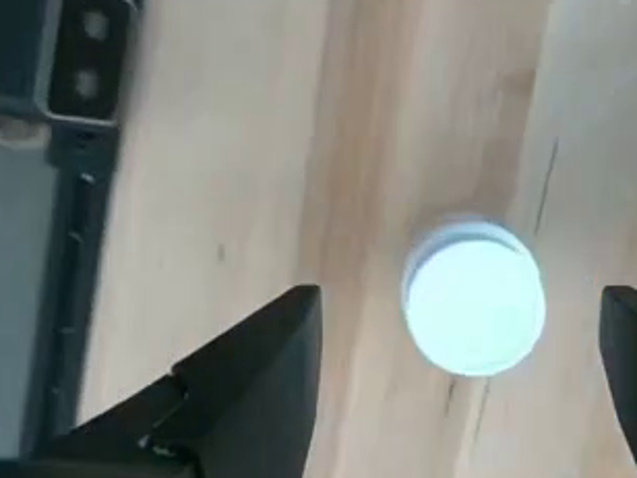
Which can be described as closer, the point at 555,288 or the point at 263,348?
the point at 263,348

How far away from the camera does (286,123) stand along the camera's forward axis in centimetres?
24.2

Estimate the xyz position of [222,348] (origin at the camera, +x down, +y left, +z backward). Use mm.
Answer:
(13, 11, -85)

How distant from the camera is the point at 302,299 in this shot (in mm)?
102

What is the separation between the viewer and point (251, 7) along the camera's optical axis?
24.0 cm

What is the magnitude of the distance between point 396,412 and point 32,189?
0.500ft

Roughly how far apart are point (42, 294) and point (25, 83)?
90 millimetres

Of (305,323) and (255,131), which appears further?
(255,131)

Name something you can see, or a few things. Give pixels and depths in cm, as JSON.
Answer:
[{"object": "pill bottle", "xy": [474, 299], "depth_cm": 17.0}]

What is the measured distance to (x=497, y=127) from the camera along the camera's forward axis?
0.231m

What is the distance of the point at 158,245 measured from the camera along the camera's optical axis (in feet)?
0.831

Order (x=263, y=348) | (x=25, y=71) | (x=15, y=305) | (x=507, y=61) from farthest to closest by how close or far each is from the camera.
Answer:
(x=15, y=305)
(x=507, y=61)
(x=25, y=71)
(x=263, y=348)

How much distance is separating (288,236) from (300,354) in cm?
15.5

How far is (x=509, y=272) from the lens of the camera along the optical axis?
0.553 feet

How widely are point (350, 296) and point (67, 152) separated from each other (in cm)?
11.1

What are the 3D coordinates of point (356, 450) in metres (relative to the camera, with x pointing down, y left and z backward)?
(0.077, -0.015, -0.251)

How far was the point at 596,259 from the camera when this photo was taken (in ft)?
0.754

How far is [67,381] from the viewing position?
0.263m
